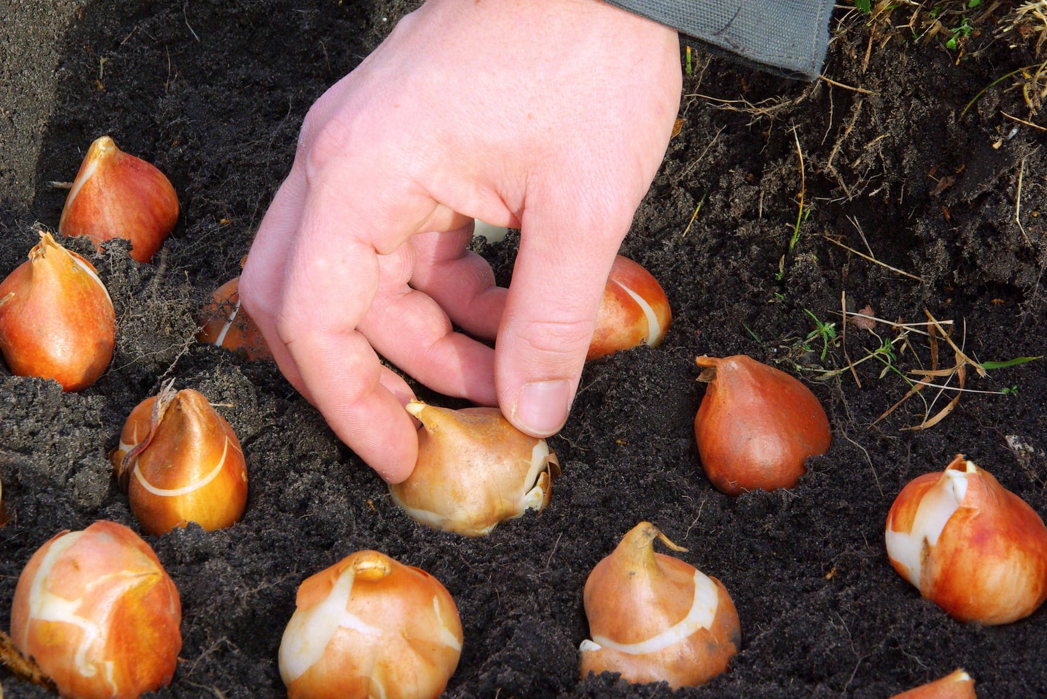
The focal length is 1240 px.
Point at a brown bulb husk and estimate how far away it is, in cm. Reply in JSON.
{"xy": [473, 471], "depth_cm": 28.8}
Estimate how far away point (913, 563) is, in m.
0.26
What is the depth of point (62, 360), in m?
0.30
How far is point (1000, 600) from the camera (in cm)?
25.1
